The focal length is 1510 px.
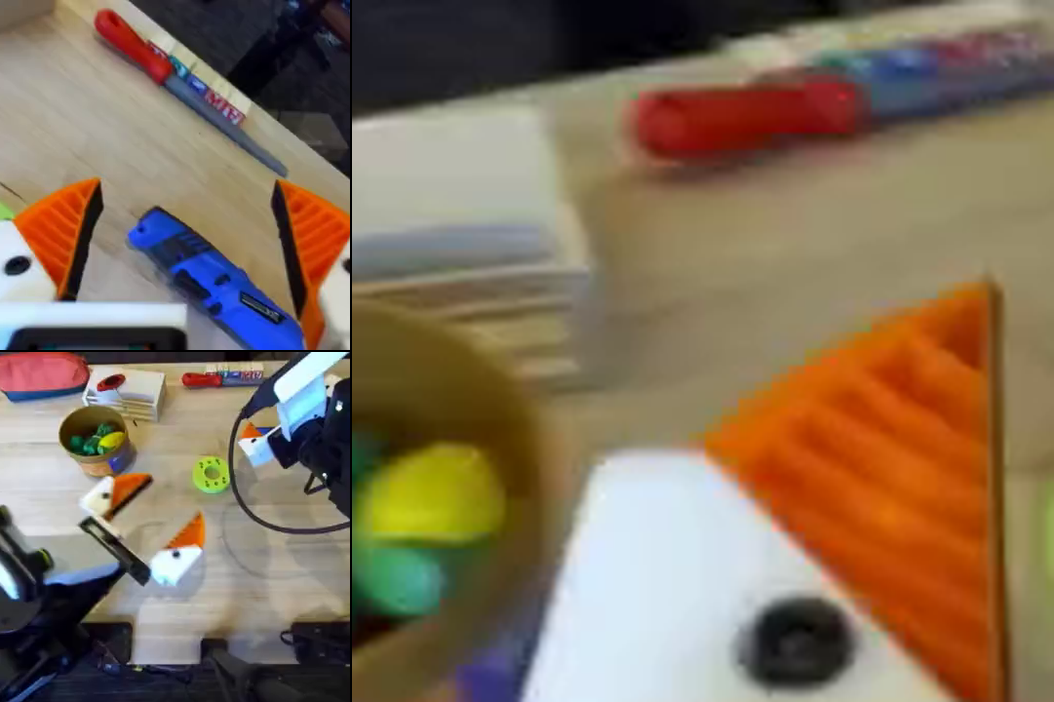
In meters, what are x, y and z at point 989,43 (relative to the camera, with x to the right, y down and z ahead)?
(0.135, -0.145, 0.699)

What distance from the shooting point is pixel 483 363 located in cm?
36.9

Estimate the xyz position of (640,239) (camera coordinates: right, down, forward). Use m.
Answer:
(-0.022, -0.043, 0.589)

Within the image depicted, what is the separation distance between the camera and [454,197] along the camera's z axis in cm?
51.7

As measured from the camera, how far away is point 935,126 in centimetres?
65.6

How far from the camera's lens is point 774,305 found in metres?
0.55

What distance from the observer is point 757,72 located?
667 mm

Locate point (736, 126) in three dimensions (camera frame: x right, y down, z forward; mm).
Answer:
(14, -91, 619)

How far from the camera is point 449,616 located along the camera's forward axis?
33.1cm

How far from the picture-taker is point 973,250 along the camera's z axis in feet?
1.90

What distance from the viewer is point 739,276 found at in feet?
1.86

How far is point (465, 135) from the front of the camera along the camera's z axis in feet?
1.80
